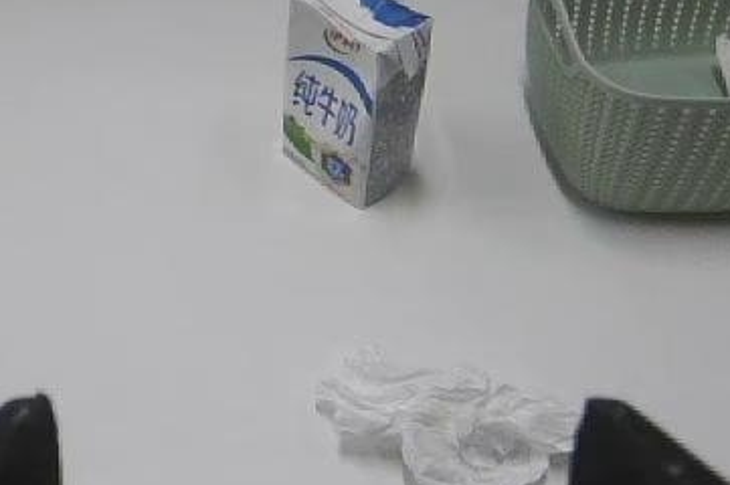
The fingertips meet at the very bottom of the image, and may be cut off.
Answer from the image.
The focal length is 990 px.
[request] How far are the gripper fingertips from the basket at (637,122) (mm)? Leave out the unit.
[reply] 383
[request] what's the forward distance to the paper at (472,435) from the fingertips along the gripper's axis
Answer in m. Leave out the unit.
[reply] 0.256
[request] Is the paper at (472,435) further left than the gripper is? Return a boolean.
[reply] False
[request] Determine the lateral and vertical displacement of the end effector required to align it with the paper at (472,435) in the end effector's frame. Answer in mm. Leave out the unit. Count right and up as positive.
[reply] (70, -162)
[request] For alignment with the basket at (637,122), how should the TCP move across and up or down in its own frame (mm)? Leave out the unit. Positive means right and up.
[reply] (154, -52)
